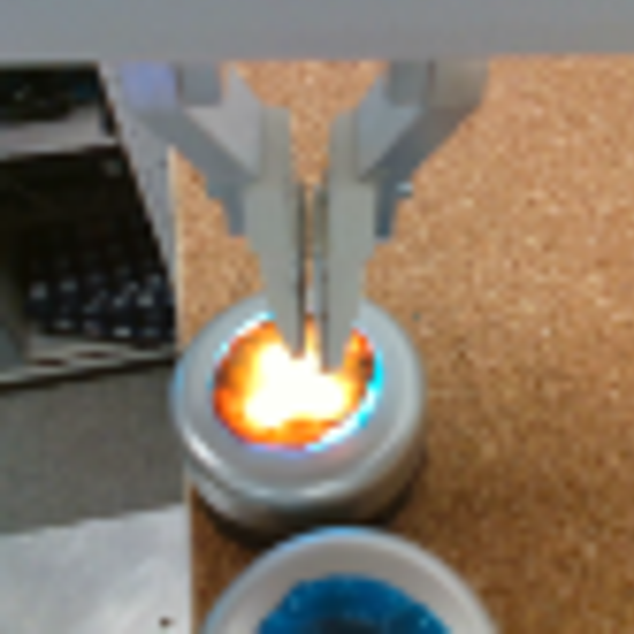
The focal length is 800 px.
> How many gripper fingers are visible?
There are two gripper fingers.
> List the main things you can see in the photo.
Gripper fingers, two round objects, a brown speckled surface
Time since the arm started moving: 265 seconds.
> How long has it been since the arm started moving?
265 seconds
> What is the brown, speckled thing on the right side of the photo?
It is a brown, speckled surface that looks like cork or particle board.
> At what distance from the camera does the spot at (309,385) appear (m)? Just the number.
0.203
> Which is the more faraway one, pixel (72,194) or pixel (339,538)?
pixel (72,194)
> between the spot at (370,599) and pixel (416,248) which is further from camera
pixel (416,248)
